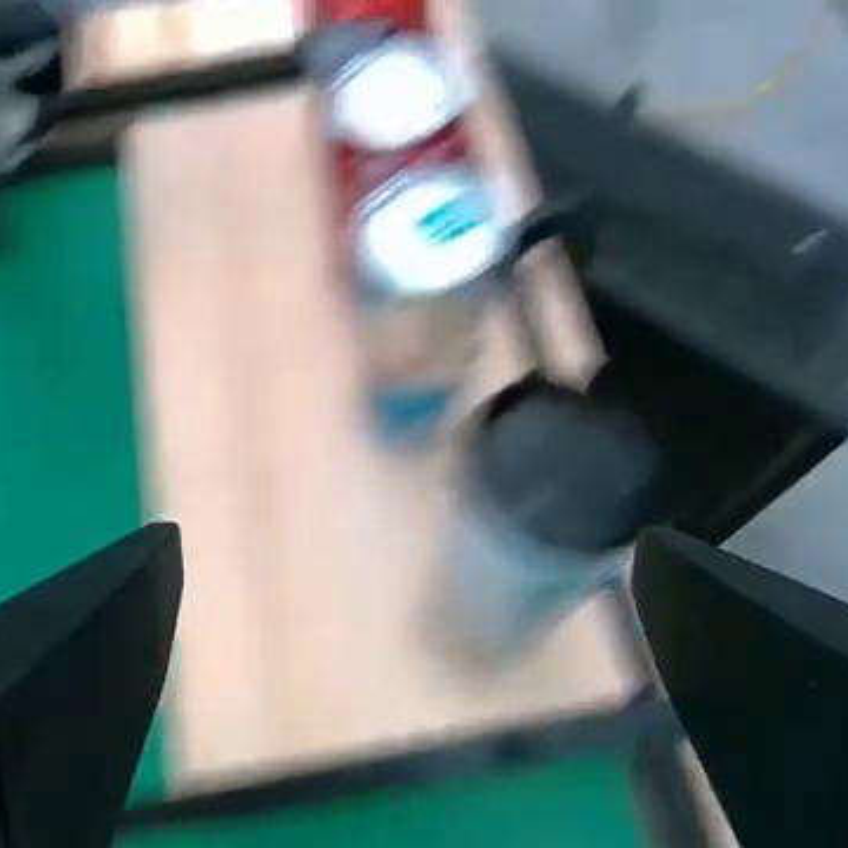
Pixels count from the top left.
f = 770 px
The lateral move that lines the hand up with the pale can located at (x=550, y=509) is 42 mm right.
The gripper's remaining advance to be level with the pale can located at (x=550, y=509) is 81 mm.
